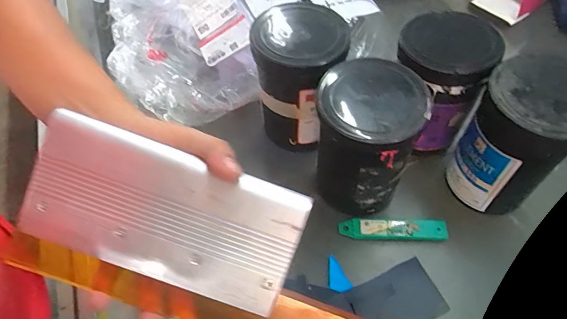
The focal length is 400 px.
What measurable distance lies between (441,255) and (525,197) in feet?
0.407

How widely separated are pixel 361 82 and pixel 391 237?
0.612ft

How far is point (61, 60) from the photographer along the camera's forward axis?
31.5cm

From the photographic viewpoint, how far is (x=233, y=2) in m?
0.589

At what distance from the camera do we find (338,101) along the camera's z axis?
382 millimetres

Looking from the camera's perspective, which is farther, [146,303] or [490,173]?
[490,173]

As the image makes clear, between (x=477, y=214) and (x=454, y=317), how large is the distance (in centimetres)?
13.1

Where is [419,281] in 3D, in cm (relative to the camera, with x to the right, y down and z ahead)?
(15.0, 13.5, 42.8)

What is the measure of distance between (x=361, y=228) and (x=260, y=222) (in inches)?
8.59

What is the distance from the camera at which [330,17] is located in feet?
1.493

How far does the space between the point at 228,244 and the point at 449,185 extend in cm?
32.0

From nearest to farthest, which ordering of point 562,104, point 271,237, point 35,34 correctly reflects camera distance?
point 271,237, point 35,34, point 562,104

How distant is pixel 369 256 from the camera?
1.473 feet

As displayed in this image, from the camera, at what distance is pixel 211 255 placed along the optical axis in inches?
11.24

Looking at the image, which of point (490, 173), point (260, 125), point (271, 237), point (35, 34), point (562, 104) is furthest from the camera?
point (260, 125)

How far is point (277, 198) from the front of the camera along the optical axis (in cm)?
28.5

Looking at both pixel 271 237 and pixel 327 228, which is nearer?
pixel 271 237

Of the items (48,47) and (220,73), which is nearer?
(48,47)

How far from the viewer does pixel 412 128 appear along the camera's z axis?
35.7 cm

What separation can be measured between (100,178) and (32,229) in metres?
0.061

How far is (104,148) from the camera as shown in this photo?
28.5 centimetres

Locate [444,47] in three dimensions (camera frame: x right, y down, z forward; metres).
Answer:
(0.176, -0.123, 0.427)

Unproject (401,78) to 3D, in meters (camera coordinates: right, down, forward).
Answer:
(0.118, -0.081, 0.391)
